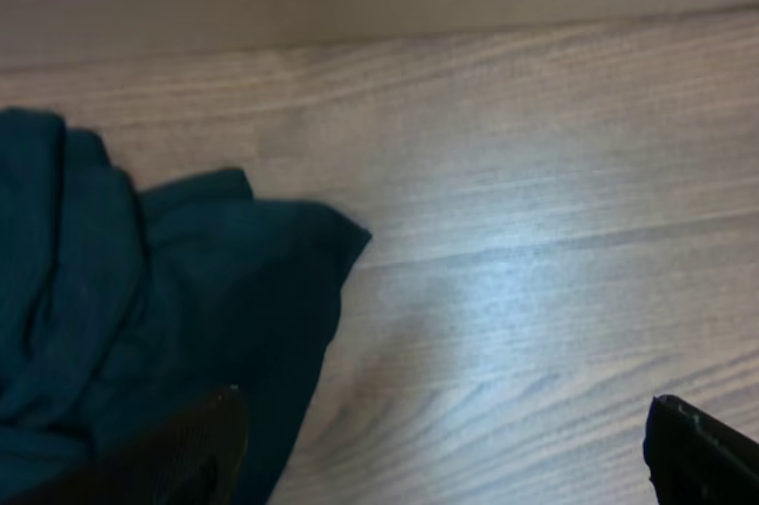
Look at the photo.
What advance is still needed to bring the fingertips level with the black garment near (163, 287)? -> 7.2 inches.
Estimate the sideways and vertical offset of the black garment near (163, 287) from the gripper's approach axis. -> 7.1 inches to the left; 3.2 inches down.
